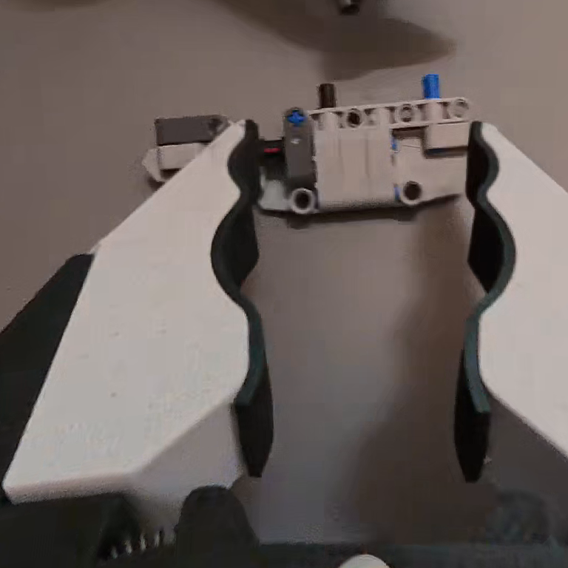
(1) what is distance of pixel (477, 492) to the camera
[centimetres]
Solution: About 15.2 cm
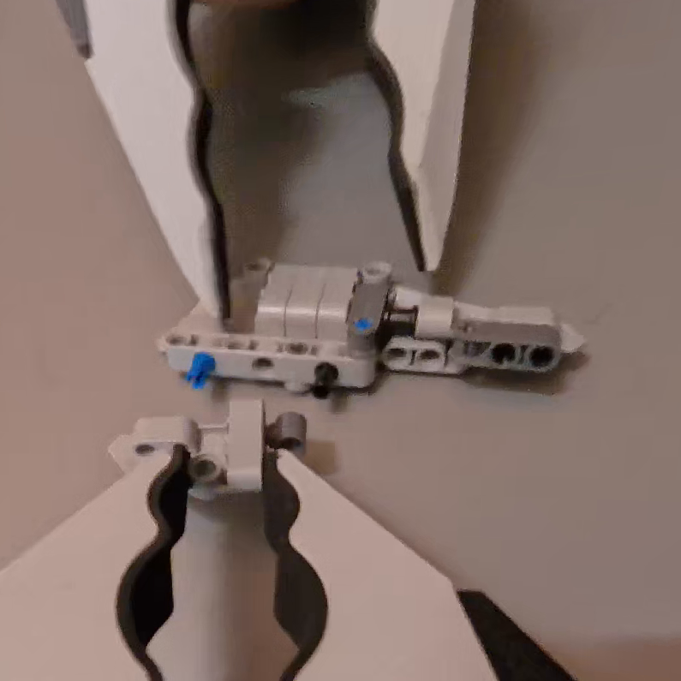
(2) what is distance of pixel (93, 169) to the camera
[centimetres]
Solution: About 23.8 cm
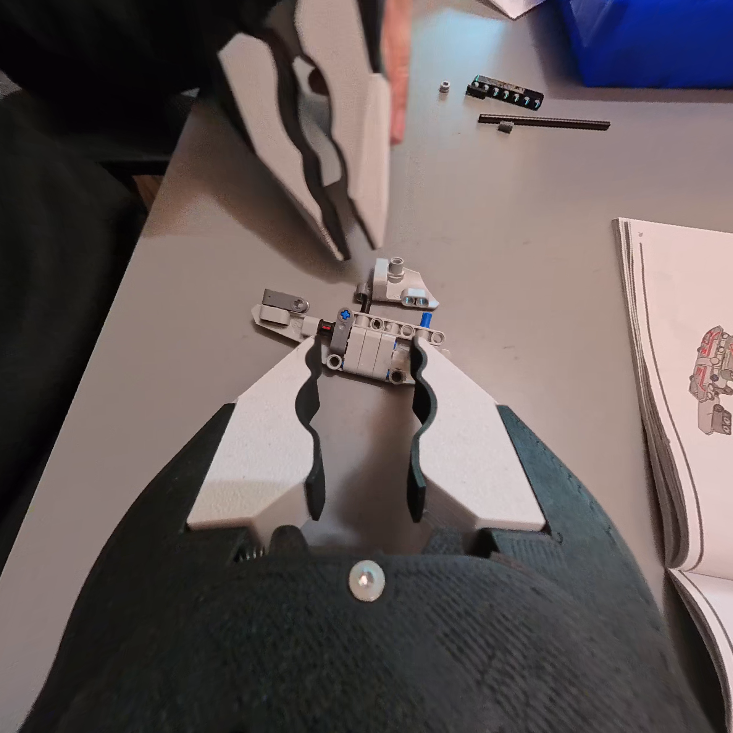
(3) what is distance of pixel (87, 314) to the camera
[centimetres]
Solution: About 17.0 cm
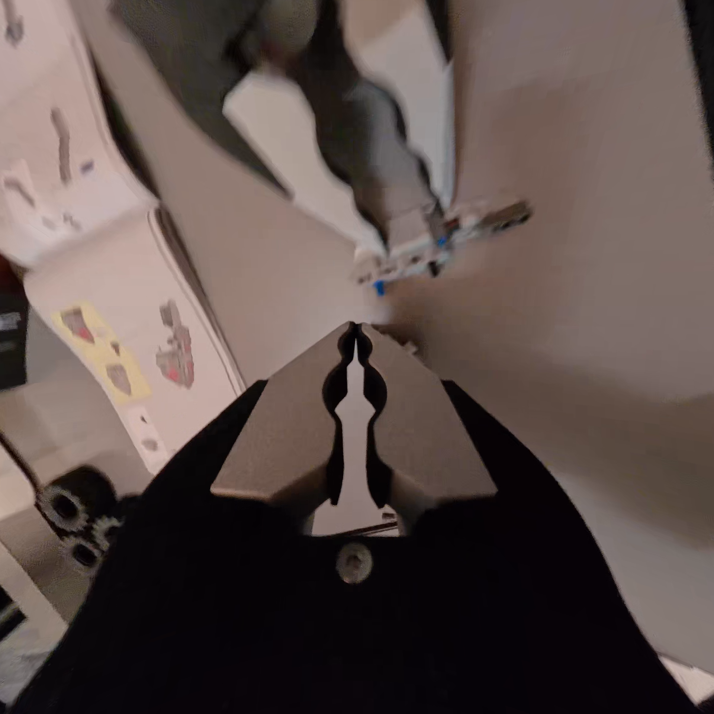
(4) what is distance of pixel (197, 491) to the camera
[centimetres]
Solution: About 6.5 cm
